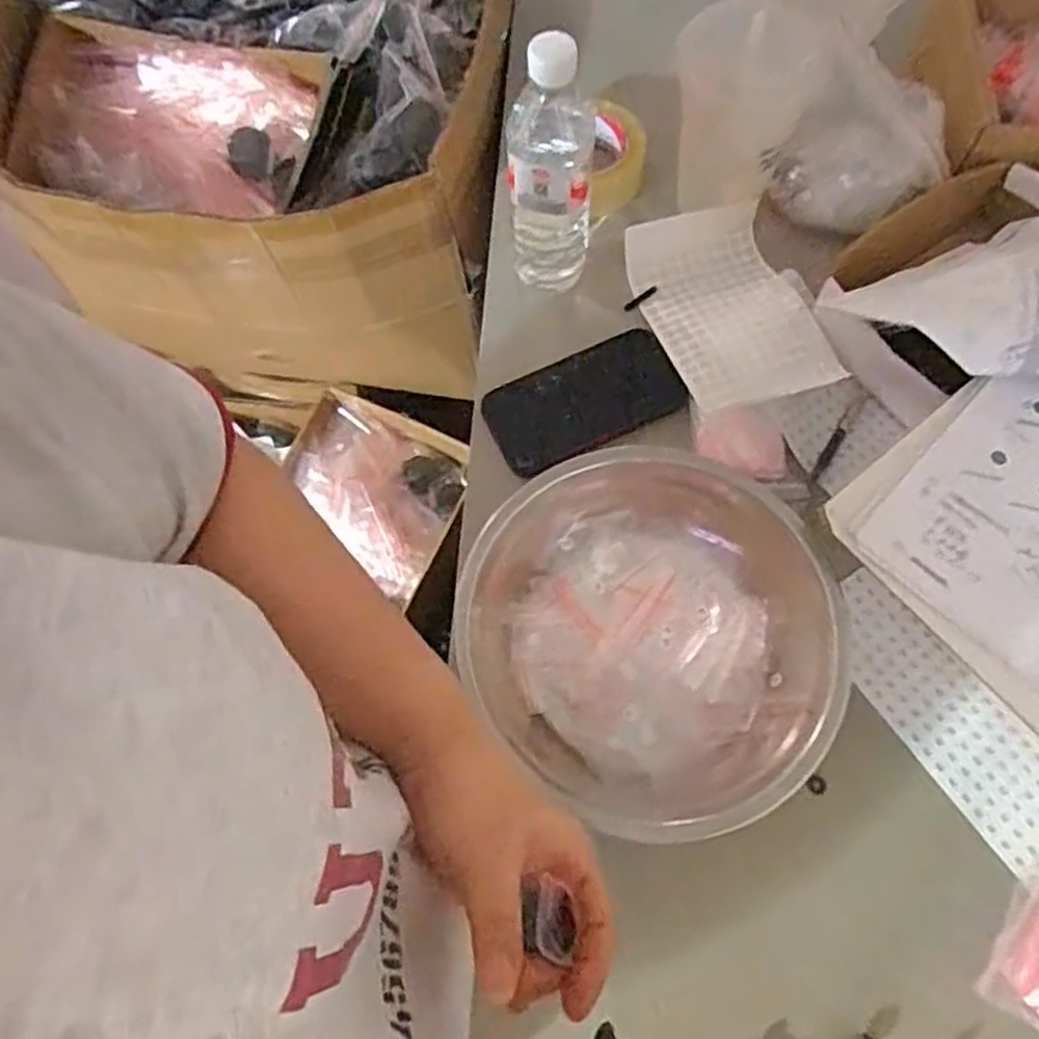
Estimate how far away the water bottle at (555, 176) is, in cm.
61.4
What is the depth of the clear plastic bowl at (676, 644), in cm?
54.6
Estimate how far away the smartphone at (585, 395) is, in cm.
65.6
